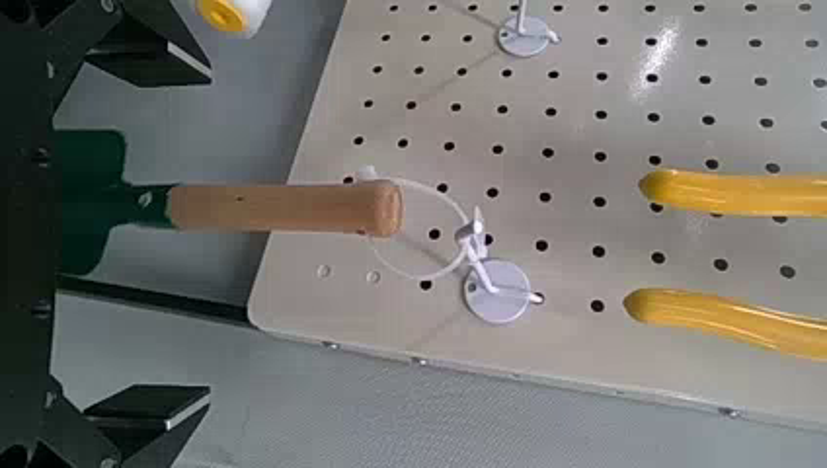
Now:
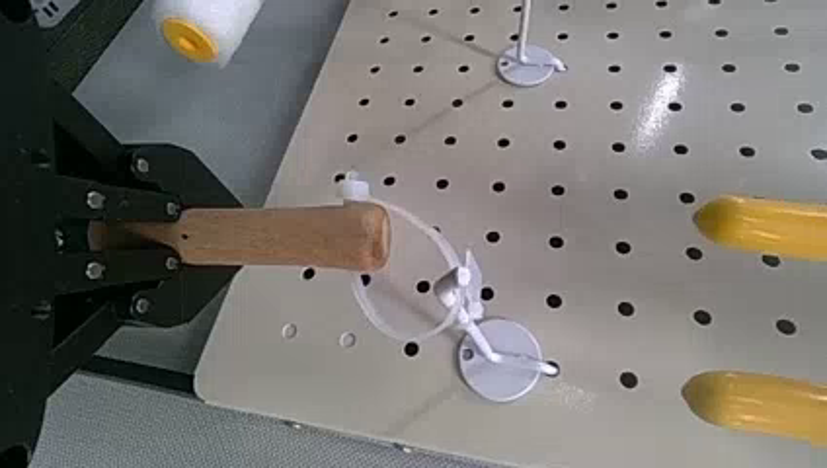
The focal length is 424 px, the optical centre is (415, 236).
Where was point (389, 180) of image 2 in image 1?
[402, 142]
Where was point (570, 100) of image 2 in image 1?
[562, 70]
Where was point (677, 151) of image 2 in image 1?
[651, 118]
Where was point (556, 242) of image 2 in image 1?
[545, 197]
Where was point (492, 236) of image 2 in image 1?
[491, 192]
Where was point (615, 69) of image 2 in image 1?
[603, 41]
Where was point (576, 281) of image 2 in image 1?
[560, 230]
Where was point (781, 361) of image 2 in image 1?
[713, 290]
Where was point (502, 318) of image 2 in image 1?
[500, 259]
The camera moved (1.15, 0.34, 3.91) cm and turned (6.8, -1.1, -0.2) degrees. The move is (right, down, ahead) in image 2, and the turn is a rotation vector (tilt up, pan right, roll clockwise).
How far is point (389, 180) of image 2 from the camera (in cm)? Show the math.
Same point in image 1: (402, 142)
Lens distortion: small
Corrected for the turn = (402, 142) rotated by (-6.8, 1.1, 0.2) degrees = (411, 194)
Disparity in x = 411 - 389 = 22 px
Pixels from centre = 411 - 415 = -4 px
Depth = (focal length × move right - pixels from centre × move ahead) / disparity = (424 × 1.15 - (-4) × 3.91) / 22 = (487.6 - (-15.64)) / 22 = 503.24 / 22 = 22.9 cm
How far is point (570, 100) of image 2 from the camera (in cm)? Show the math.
Same point in image 1: (562, 70)
Lens distortion: small
Corrected for the turn = (562, 70) rotated by (-6.8, 1.1, 0.2) degrees = (566, 125)
Disparity in y = 125 - 100 = 25 px
Pixels from centre = 125 - 236 = -111 px
Depth = (focal length × move down - pixels from centre × move ahead) / disparity = (424 × 0.34 - (-111) × 3.91) / 25 = (144.16 - (-434.01)) / 25 = 578.17 / 25 = 23.1 cm
